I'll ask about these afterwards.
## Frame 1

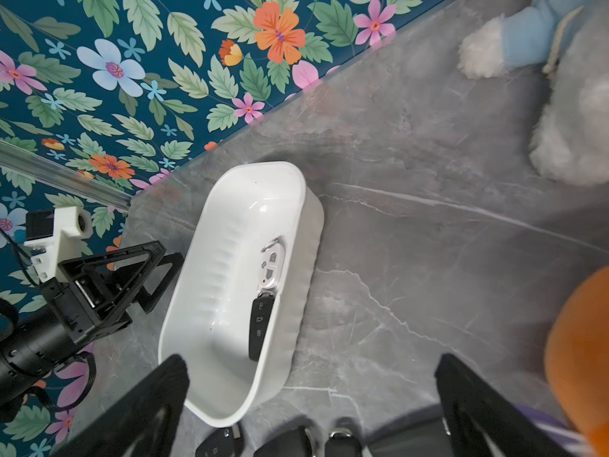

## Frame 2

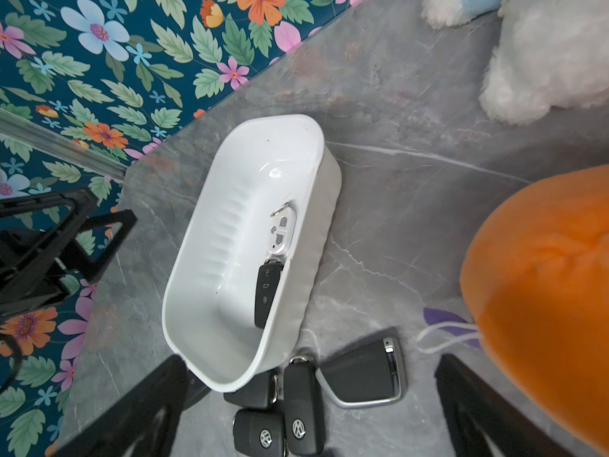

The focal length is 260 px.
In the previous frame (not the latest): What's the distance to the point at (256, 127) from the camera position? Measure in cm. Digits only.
44.4
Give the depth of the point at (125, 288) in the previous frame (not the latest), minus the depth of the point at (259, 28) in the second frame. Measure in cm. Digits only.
-17.5
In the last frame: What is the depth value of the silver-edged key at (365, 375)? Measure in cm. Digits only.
20.4
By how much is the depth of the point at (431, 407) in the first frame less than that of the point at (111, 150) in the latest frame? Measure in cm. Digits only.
44.0
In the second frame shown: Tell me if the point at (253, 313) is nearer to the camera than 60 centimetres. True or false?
true
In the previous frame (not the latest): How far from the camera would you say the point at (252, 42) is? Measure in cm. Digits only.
37.6
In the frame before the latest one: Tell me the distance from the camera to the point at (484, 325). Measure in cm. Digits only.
19.9
